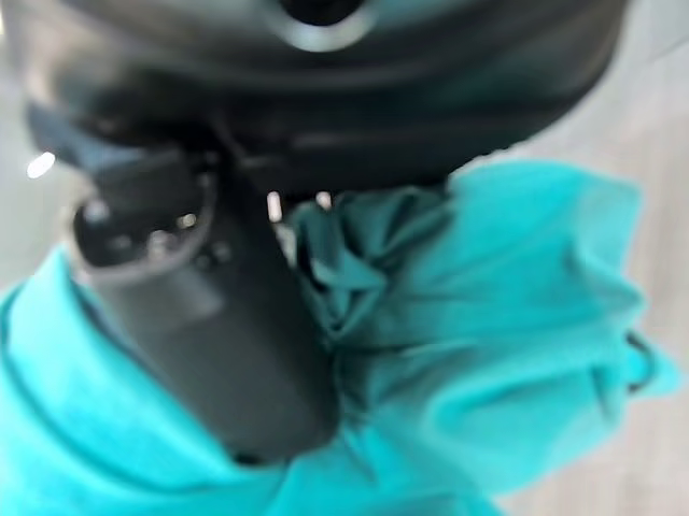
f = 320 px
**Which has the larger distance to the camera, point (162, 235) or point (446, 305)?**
point (446, 305)

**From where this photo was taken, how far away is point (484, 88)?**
6.7 cm

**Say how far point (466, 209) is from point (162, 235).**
9.0 cm

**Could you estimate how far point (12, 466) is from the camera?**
8.8 cm

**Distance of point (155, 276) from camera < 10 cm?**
yep

